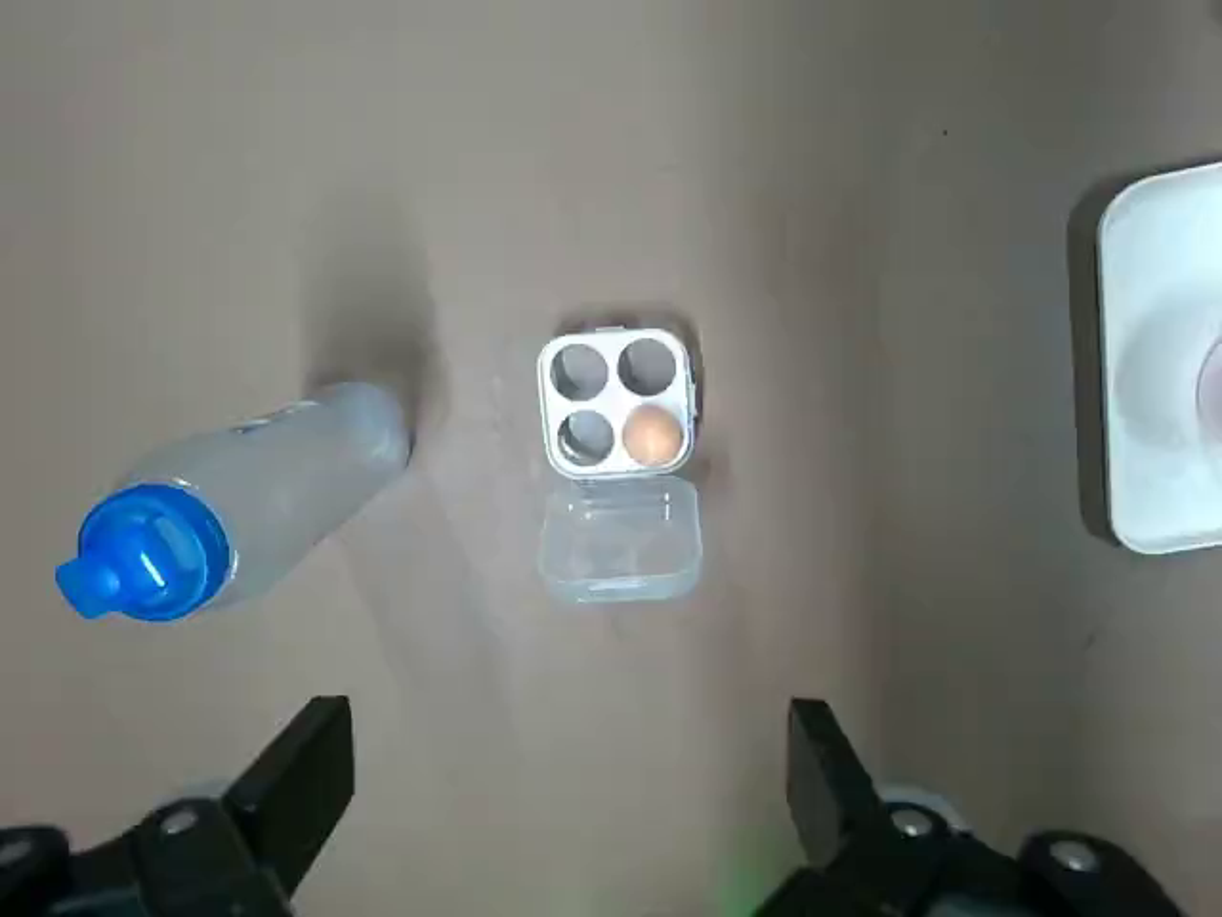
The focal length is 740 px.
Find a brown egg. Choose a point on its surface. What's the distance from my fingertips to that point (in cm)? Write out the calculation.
Where the fingertips would meet: at (575, 709), depth ≈ 15.6 cm
Brown egg: at (652, 428), depth ≈ 50.7 cm
Forward = object depth − fingertip depth = 50.7 − 15.6 = 35.1 cm
Right of the fingertips ≈ 3.4 cm
Down from the fingertips ≈ -7.8 cm
Distance = √(forward² + right² + down²) = √(35.1² + 3.4² + (-7.8)²) = 36.1 cm
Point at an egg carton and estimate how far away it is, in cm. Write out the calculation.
Location: (600, 373)
Edge pixels: (540, 409), (694, 396)
Span in the image = √((694 − 540)² + (409 − 396)²) = 155 px
Real span ≈ 10.8 cm
Distance = focal length × real span / span in the image = 740 × 10.8 / 155 = 51.6 cm
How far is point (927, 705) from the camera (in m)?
0.593
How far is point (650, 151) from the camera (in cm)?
50.0
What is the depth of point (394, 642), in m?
0.605
